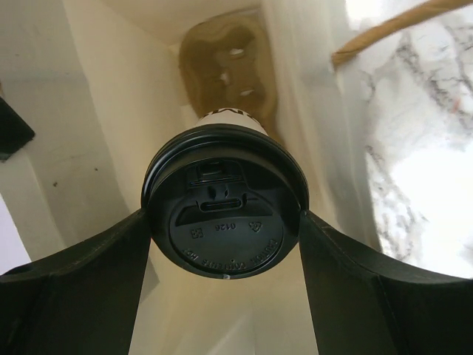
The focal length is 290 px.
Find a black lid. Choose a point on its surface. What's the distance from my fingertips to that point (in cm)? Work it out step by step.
Where the fingertips would meet: pixel (226, 217), depth: about 14.9 cm
Black lid: pixel (225, 196), depth: about 13.4 cm
Ahead = object depth - fingertip depth = 13.4 - 14.9 = -1.5 cm
Right of the fingertips: about 0.1 cm
Down from the fingertips: about -1.2 cm
Straight-line distance = sqrt(ahead^2 + right^2 + down^2) = sqrt((-1.5)^2 + 0.1^2 + (-1.2)^2) = 1.9 cm
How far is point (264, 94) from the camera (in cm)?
34.0
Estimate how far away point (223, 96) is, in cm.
33.5
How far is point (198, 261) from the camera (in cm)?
14.7
